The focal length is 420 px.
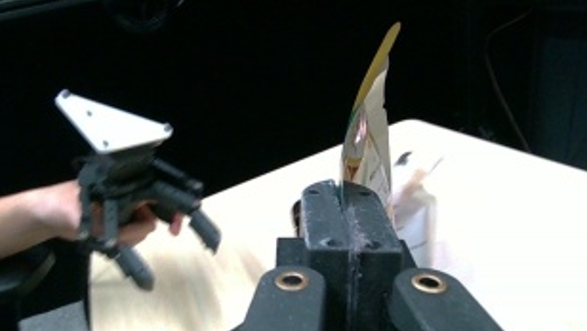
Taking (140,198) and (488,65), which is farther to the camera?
(488,65)

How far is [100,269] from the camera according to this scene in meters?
0.54

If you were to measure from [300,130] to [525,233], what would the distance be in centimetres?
88.5

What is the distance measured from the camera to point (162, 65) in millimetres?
1074

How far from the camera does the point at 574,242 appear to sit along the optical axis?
0.41 m

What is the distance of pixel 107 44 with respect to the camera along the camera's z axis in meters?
1.02

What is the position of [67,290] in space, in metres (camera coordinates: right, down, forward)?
(-0.684, 0.379, 1.236)

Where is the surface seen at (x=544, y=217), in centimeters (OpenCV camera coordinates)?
(27.7, 5.8, 45.2)

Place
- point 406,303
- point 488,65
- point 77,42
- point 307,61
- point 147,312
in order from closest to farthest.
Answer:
point 406,303, point 147,312, point 77,42, point 307,61, point 488,65

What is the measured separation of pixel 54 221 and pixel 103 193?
0.10 meters

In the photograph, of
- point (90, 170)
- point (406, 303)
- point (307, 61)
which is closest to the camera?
point (406, 303)

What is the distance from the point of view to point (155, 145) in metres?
0.37

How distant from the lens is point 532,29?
4.330ft

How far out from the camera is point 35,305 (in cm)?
122.1

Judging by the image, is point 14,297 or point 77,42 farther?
point 77,42

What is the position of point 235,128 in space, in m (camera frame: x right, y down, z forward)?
(-0.166, -0.105, 1.192)

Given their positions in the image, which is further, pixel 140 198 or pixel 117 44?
pixel 117 44

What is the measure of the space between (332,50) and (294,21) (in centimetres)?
14.7

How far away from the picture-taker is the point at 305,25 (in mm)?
1189

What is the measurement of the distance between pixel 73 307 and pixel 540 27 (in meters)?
1.81

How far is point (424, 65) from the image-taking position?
4.634 feet

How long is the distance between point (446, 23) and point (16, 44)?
48.88 inches

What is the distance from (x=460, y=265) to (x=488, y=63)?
49.27 inches
